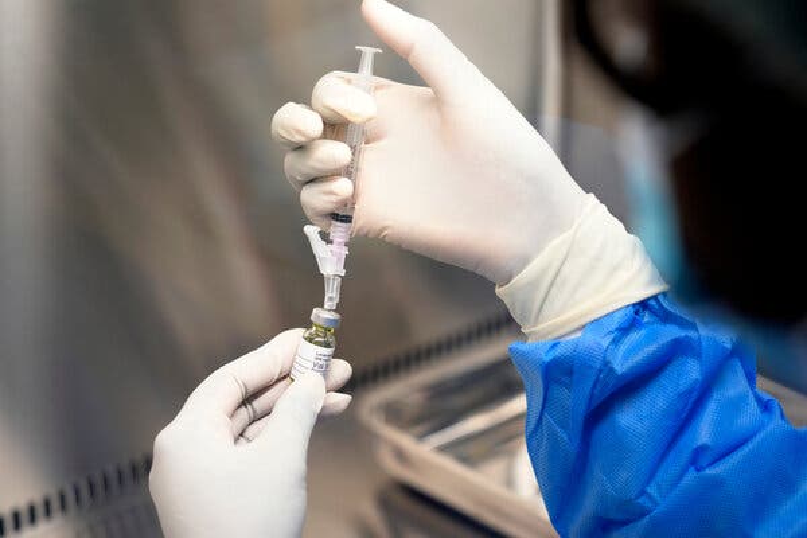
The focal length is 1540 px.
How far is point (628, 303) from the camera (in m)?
0.720
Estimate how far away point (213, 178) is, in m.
0.865
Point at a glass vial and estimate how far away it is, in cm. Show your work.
Position in the image: (316, 343)
Endpoints: (292, 379), (331, 311)
Span in the image = sqrt((331 - 292)^2 + (379 - 311)^2) = 78 px
Physical span ≈ 3.7 cm
Distance from the camera = focal length * physical span / span in the image = 1540 * 3.7 / 78 = 73.1 cm
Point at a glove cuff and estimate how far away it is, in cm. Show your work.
Position in the image: (581, 276)
Endpoints: (513, 316), (640, 242)
Span in the image = sqrt((640 - 513)^2 + (316 - 242)^2) = 147 px
Physical span ≈ 7.0 cm
Distance from the camera = focal length * physical span / span in the image = 1540 * 7.0 / 147 = 73.3 cm
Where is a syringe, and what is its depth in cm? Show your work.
Position in the image: (343, 215)
Endpoints: (324, 307), (370, 49)
Span in the image = sqrt((370 - 324)^2 + (307 - 49)^2) = 262 px
Physical span ≈ 12.5 cm
Distance from the camera = focal length * physical span / span in the image = 1540 * 12.5 / 262 = 73.5 cm
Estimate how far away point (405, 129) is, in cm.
76.1
